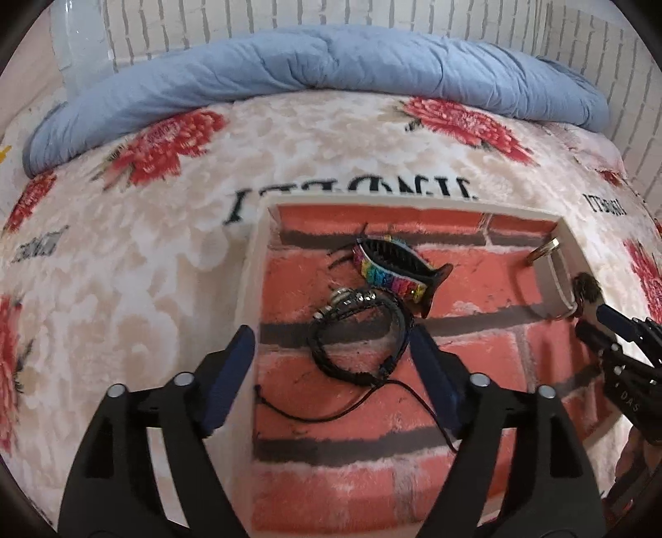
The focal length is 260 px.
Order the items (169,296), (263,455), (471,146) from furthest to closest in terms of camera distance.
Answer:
(471,146)
(169,296)
(263,455)

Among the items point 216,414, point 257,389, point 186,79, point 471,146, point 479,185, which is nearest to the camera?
point 216,414

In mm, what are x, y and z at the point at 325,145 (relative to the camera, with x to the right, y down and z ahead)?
(-7, -152, 305)

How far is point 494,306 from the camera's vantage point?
0.18 m

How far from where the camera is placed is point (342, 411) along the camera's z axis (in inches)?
5.30

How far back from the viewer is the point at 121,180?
280mm

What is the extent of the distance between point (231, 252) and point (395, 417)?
175 millimetres

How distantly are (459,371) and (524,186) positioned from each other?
320 millimetres

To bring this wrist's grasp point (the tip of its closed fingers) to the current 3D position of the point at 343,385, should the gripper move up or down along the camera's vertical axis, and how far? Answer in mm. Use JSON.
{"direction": "down", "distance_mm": 40}

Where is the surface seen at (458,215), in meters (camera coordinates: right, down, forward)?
(0.117, -0.044, 0.213)

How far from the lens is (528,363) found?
14.6 cm

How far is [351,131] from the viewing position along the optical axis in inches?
13.01

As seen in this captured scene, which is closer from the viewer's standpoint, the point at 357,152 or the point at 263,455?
the point at 263,455

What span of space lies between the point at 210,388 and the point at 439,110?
563 millimetres

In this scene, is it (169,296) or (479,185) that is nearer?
(169,296)

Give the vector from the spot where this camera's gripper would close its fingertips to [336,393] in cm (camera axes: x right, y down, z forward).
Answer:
(0.3, 4.4, 1.1)

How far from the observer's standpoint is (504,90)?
412 millimetres

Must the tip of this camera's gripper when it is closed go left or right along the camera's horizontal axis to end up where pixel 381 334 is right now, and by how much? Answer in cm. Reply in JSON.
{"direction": "right", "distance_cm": 3.4}

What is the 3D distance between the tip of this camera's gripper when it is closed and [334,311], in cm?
3.1

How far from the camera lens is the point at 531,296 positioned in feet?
0.59

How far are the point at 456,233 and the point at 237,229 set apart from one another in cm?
20.2

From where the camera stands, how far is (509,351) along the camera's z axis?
0.503 ft

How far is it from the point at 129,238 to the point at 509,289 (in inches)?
14.87

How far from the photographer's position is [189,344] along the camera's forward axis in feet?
0.51

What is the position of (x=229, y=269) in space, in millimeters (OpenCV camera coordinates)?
(-81, 5, 194)

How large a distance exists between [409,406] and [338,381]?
4.8cm

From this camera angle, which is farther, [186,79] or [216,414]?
[186,79]
